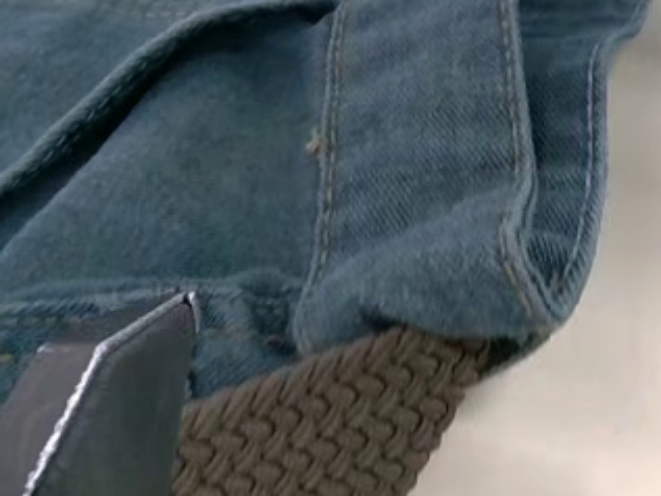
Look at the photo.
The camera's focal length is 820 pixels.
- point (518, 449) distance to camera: 14.2 centimetres
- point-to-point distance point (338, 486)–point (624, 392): 5.9 centimetres
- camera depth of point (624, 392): 15.1 centimetres
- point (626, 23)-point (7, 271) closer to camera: Point (7, 271)
